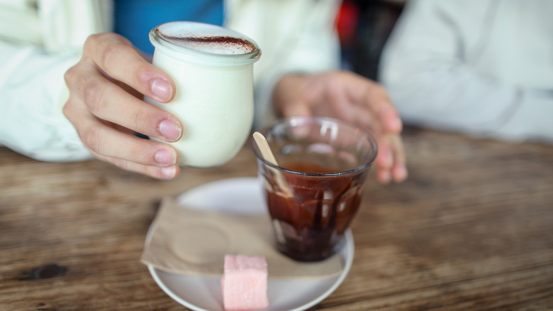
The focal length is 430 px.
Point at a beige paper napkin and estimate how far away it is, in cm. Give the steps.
Position in the image: (220, 240)
Opposite edges: (149, 233), (342, 264)
Apparent size = sqrt((342 - 149)^2 + (264 - 233)^2) = 195 px
Actual size ≈ 14.0 cm
Distance = focal length * actual size / apparent size = 430 * 14.0 / 195 = 30.9 cm
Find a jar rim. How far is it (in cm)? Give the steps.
Position in the image: (205, 42)
Opposite edges: (149, 33), (260, 52)
Apparent size = sqrt((260 - 149)^2 + (52 - 33)^2) = 113 px
Actual size ≈ 6.5 cm
Distance = focal length * actual size / apparent size = 430 * 6.5 / 113 = 24.7 cm
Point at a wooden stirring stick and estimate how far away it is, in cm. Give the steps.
Position in the image: (273, 161)
Opposite edges: (256, 131), (289, 197)
Apparent size = sqrt((289 - 256)^2 + (197 - 131)^2) = 74 px
Actual size ≈ 4.8 cm
Distance = focal length * actual size / apparent size = 430 * 4.8 / 74 = 27.9 cm
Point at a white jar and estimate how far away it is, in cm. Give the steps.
Position in the image: (208, 88)
Opposite edges: (196, 23), (220, 163)
Apparent size = sqrt((220 - 196)^2 + (163 - 23)^2) = 142 px
Actual size ≈ 8.4 cm
Distance = focal length * actual size / apparent size = 430 * 8.4 / 142 = 25.4 cm
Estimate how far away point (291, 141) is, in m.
0.347
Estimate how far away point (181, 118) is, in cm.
25.8
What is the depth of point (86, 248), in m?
0.303
